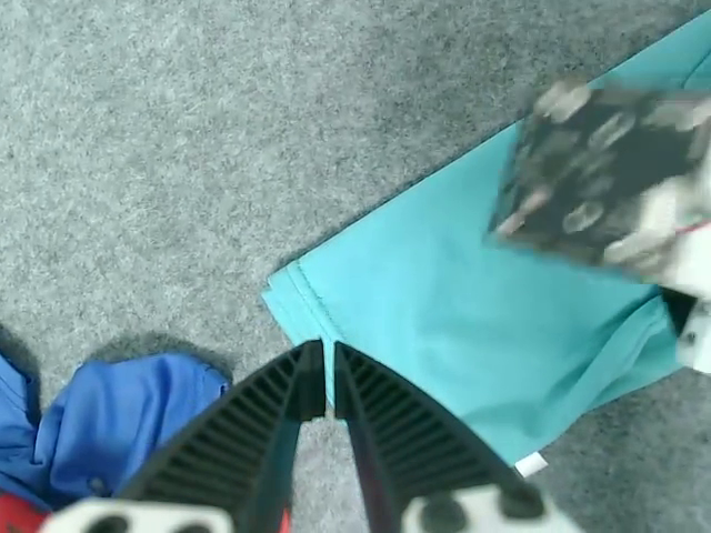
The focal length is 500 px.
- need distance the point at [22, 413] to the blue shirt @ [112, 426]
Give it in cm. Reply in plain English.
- Straight-line distance, the point at [22, 413] to the blue shirt @ [112, 426]: 5.5cm.
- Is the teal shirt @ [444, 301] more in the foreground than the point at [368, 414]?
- No.
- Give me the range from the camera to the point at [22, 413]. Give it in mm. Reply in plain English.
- Relative to the camera, the point at [22, 413] sits at a depth of 287mm.
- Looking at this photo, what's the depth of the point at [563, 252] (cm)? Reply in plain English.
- The point at [563, 252] is at a depth of 10.7cm.
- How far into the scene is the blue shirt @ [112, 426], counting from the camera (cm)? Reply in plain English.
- Seen from the camera, the blue shirt @ [112, 426] lies at a depth of 28.2cm.
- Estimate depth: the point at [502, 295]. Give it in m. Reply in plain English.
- The point at [502, 295] is at a depth of 0.250m.
